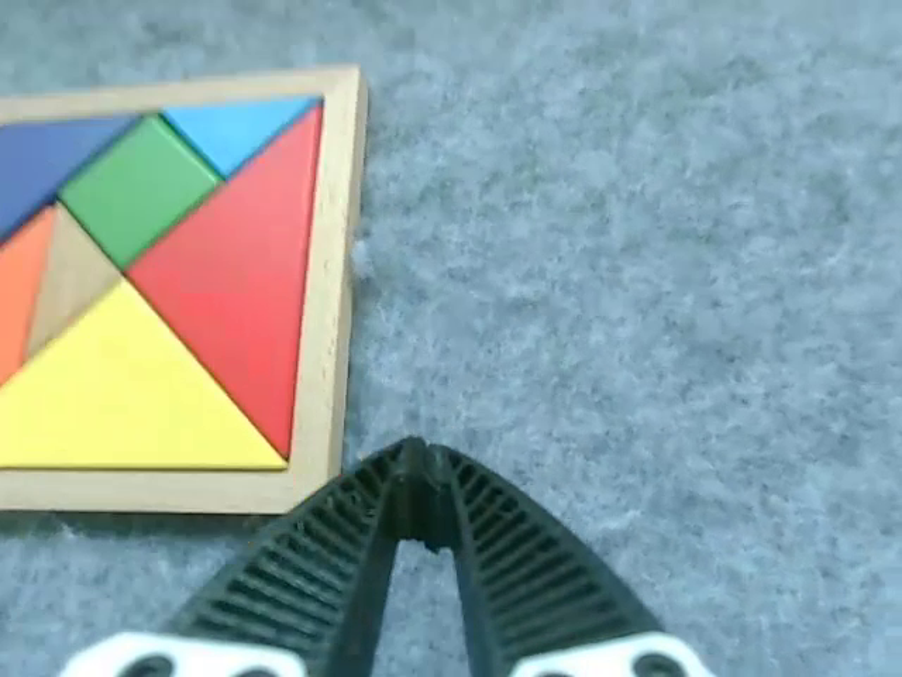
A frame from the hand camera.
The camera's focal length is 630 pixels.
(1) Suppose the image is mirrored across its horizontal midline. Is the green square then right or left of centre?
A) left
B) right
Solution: A
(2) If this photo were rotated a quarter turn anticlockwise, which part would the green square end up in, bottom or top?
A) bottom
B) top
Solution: A
